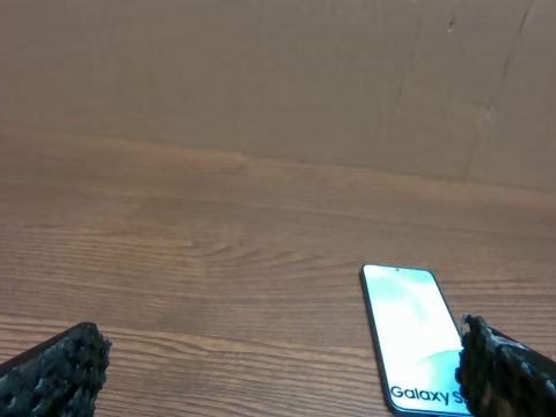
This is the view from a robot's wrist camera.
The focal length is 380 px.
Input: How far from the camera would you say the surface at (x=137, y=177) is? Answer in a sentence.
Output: The distance from the camera to the surface at (x=137, y=177) is 515 millimetres.
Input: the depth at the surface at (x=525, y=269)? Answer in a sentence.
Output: The surface at (x=525, y=269) lies at roughly 425 millimetres from the camera.
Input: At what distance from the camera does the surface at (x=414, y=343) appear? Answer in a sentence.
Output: From the viewpoint of this photo, the surface at (x=414, y=343) is 305 millimetres away.
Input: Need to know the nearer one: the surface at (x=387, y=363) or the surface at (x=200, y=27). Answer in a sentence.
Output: For the surface at (x=387, y=363) versus the surface at (x=200, y=27), closer to the camera is the surface at (x=387, y=363).
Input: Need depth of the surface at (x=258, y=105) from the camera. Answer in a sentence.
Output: The scene depth at the surface at (x=258, y=105) is 589 millimetres.
